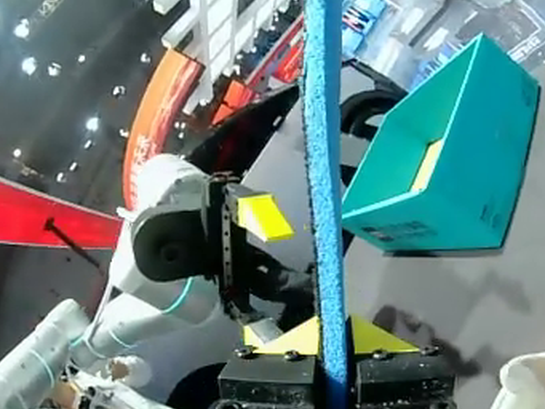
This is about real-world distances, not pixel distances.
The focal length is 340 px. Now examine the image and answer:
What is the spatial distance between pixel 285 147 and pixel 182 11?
4.846 meters

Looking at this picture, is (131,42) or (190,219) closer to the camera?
(190,219)

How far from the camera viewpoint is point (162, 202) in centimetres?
37.0

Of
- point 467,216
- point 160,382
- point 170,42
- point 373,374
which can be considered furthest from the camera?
point 170,42

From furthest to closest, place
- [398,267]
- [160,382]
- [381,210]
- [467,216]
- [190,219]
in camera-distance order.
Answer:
1. [160,382]
2. [398,267]
3. [381,210]
4. [467,216]
5. [190,219]

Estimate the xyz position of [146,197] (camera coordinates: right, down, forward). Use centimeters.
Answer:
(-17.0, -0.9, 43.3)

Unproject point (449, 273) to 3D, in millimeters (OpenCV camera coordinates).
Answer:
(253, 104, 435)

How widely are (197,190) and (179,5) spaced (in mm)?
6650

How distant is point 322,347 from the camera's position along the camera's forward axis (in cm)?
8.7

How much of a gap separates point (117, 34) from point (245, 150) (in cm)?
418.5

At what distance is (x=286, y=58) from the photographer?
662.9cm

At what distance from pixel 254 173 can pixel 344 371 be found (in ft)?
8.507

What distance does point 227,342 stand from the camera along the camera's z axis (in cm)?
247.9

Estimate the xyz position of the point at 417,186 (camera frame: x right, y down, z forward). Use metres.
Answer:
(0.322, -0.041, 0.706)

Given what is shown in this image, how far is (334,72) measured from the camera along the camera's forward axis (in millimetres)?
75

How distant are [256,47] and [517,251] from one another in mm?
7346

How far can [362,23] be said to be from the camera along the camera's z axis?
20.871 ft

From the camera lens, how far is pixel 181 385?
234.0cm

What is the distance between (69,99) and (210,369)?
5.005m

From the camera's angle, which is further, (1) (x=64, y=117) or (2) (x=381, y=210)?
(1) (x=64, y=117)

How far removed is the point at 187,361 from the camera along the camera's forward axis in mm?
2406

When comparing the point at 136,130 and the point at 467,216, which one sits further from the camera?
the point at 136,130

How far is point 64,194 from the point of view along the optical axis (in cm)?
576.6
